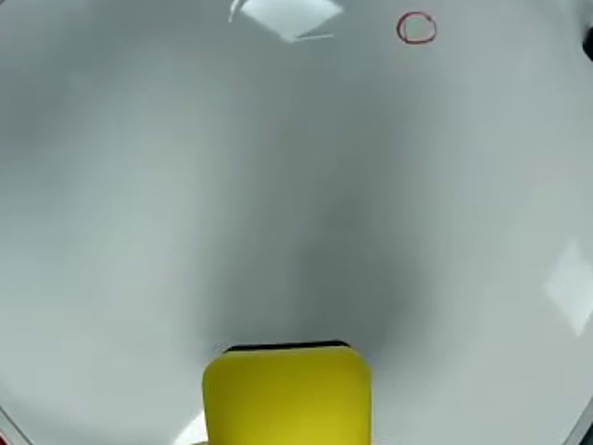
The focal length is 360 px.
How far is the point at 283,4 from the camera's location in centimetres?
19.9

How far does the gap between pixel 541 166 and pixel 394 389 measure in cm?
16.5

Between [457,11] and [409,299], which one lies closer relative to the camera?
[409,299]

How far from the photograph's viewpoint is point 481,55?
0.667 feet

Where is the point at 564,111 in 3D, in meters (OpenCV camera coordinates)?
(0.194, -0.094, 0.203)

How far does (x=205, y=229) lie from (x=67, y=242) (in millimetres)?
76

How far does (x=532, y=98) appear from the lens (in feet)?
0.658

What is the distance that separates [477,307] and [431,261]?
0.036 meters

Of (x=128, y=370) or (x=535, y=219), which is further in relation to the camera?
(x=535, y=219)

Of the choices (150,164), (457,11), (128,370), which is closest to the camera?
(128,370)

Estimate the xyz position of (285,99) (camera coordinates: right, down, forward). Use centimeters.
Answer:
(-0.6, -6.5, 18.2)

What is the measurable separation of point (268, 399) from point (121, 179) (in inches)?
5.33

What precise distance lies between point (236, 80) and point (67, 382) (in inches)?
7.13

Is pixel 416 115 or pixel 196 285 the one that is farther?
pixel 416 115

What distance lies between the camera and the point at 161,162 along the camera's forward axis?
0.171 m

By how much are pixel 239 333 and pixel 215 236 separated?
1.82 inches

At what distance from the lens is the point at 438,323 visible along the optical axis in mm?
163

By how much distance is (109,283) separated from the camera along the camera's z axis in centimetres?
15.6

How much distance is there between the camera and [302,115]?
0.181 meters

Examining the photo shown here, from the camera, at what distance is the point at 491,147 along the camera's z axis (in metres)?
0.187

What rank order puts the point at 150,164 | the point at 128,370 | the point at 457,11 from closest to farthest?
the point at 128,370, the point at 150,164, the point at 457,11

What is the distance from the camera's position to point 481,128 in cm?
18.9

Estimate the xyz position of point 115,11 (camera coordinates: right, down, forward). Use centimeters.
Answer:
(-11.9, -15.2, 19.3)
